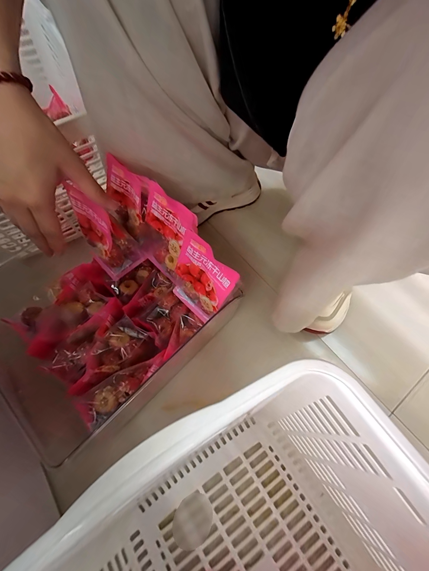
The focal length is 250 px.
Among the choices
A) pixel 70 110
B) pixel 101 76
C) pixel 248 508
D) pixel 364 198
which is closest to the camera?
pixel 364 198

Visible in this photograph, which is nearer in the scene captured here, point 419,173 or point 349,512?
point 419,173

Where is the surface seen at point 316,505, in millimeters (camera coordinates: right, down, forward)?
(135, 294, 337)

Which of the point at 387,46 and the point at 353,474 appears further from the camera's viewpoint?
the point at 353,474

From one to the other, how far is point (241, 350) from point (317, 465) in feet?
0.645

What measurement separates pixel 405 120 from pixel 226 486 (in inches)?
16.69

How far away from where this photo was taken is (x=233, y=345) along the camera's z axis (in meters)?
0.463

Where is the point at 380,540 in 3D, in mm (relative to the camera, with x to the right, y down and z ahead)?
(172, 266, 263)

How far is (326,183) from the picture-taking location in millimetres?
148

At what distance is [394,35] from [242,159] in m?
0.340

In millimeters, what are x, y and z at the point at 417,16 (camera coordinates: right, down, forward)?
(70, -93, 87)

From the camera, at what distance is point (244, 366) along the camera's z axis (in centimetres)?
44.9

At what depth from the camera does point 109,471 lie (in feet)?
0.546

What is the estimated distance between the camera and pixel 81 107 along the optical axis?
1.881 feet

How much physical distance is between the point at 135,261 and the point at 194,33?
0.279m

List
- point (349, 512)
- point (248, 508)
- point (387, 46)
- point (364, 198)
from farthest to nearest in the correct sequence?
point (248, 508)
point (349, 512)
point (364, 198)
point (387, 46)

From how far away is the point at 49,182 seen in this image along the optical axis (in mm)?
232

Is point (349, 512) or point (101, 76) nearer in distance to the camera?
point (101, 76)

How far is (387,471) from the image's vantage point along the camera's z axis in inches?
7.71

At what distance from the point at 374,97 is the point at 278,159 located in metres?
0.271

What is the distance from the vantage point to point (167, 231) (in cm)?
32.8

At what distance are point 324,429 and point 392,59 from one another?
0.925 ft

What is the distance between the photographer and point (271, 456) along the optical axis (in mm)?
361
